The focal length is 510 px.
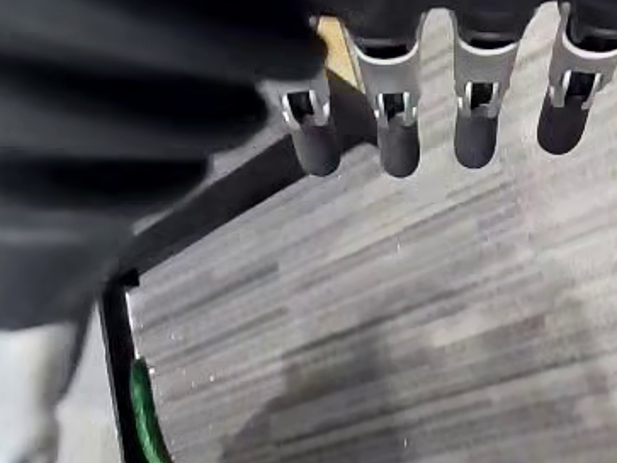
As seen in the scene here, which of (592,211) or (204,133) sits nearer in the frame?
(204,133)

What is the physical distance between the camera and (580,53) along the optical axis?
0.126 metres

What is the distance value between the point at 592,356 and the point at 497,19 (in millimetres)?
568

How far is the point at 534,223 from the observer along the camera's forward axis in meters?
0.620

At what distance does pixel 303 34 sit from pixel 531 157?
629 millimetres

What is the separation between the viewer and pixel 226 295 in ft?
3.007

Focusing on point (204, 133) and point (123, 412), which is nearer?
point (204, 133)

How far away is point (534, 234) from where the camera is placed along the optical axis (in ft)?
2.028

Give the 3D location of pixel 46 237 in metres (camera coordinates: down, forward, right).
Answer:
(0.001, 0.086, -0.040)

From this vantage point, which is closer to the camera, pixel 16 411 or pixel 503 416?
pixel 16 411

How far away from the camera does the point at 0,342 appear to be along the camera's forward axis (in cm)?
10.7

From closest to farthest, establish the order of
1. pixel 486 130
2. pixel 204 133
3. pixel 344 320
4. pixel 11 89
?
pixel 11 89, pixel 204 133, pixel 486 130, pixel 344 320

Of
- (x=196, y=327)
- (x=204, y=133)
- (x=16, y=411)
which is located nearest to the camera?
(x=204, y=133)

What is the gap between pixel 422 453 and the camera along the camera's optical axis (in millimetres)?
658

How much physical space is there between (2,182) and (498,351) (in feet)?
2.102

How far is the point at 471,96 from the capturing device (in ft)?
0.519

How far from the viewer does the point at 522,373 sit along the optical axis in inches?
23.62

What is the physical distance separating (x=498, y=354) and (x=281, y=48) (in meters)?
0.623

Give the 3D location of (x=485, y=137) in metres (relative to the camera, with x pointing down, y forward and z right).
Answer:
(-0.034, 0.178, 0.063)

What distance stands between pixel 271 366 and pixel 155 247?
1.172ft

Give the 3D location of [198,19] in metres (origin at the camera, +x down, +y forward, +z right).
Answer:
(-0.025, 0.065, -0.013)

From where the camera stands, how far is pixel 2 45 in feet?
0.188

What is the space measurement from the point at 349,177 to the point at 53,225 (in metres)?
0.728
